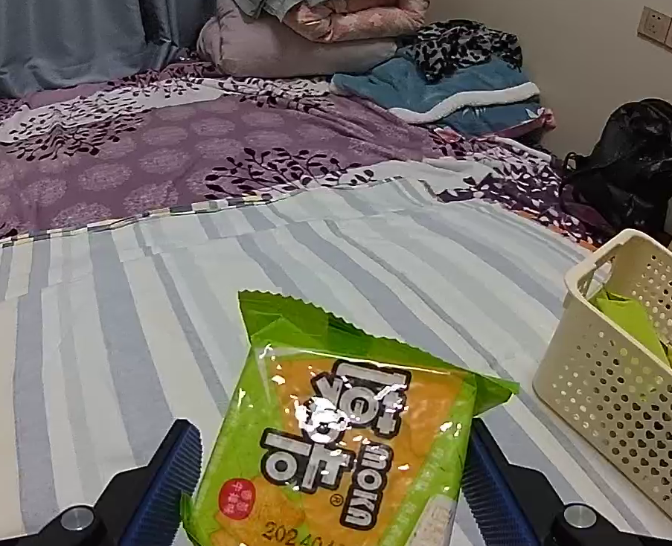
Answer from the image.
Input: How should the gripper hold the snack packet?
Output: Grip it gently by the sides so that the wrapper doesn't burst and the food inside isn't crushed.
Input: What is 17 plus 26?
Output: 17 plus 26 is 43.
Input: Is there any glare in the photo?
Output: Yes, the shiny wrapper of the snack packet reflects bright spots of light.
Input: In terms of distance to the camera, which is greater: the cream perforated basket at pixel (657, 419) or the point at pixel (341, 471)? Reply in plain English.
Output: Looks like the cream perforated basket.
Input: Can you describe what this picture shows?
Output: A gripper is at a green and orange snack packet above a bed with a striped sheet and a purple patterned cover, with a cream basket to the right and folded bedding at the back.
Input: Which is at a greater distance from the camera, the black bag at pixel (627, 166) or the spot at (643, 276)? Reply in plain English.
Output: The black bag at pixel (627, 166) is the farther one.
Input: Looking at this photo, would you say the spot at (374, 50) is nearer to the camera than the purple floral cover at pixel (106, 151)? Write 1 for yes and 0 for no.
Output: 0
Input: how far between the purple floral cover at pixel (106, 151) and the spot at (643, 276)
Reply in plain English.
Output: ~35.4 inches
